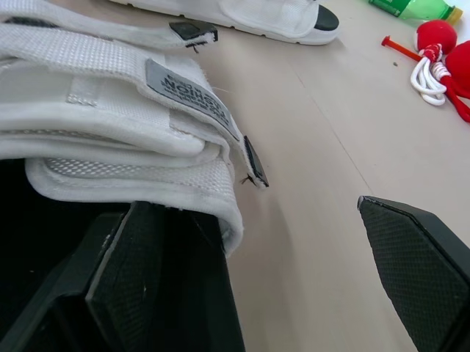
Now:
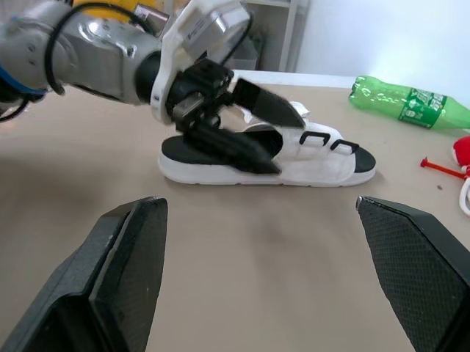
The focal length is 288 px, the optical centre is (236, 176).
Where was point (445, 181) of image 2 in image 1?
[401, 60]
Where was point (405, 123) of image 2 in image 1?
[375, 7]
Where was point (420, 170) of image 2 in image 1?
[380, 48]
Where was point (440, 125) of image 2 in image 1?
[407, 15]
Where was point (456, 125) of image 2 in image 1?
[424, 13]
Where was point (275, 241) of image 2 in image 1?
[218, 77]
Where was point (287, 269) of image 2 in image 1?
[227, 101]
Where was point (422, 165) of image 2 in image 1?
[383, 43]
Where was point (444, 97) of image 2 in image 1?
out of view
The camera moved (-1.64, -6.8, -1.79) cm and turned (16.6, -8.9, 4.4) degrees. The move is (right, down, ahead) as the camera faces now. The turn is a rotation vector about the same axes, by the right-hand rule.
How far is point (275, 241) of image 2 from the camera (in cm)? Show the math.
Same point in image 1: (218, 77)
Lens distortion: small
Without the rotation = (218, 77) rotated by (-16.6, 8.9, -4.4) degrees = (259, 164)
Parallax in y = 164 - 241 = -77 px
Pixels from centre = 164 - 176 = -12 px
Depth = (focal length × move down - pixels from centre × move ahead) / parallax = (288 × (-6.8) - (-12) × (-1.79)) / (-77) = (-1958.4 - 21.48) / (-77) = -1979.88 / (-77) = 25.7 cm
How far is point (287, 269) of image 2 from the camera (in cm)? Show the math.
Same point in image 1: (227, 101)
Lens distortion: small
Without the rotation = (227, 101) rotated by (-16.6, 8.9, -4.4) degrees = (269, 185)
Parallax in y = 185 - 269 = -84 px
Pixels from centre = 185 - 176 = 9 px
Depth = (focal length × move down - pixels from centre × move ahead) / parallax = (288 × (-6.8) - 9 × (-1.79)) / (-84) = (-1958.4 - (-16.11)) / (-84) = -1942.29 / (-84) = 23.1 cm
